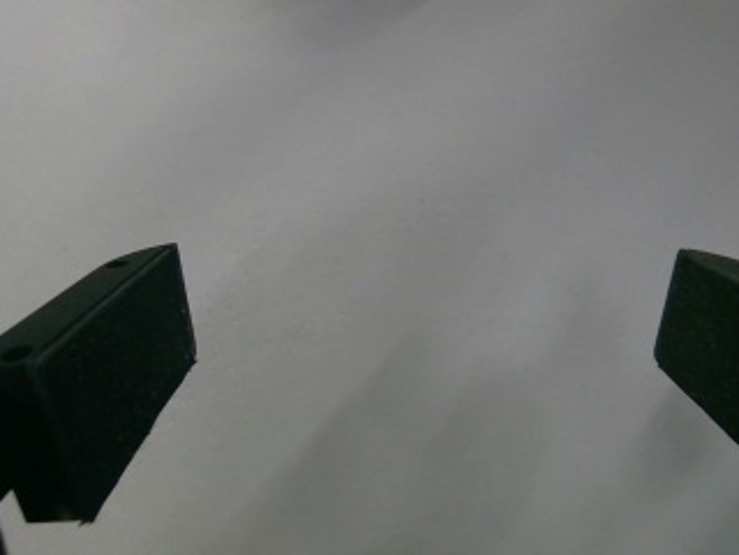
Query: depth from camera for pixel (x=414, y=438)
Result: 13 centimetres
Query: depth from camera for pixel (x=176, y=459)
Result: 14 centimetres
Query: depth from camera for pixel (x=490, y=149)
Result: 17 centimetres
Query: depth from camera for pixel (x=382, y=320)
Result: 15 centimetres
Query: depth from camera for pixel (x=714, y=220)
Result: 14 centimetres
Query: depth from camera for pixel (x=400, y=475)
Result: 13 centimetres
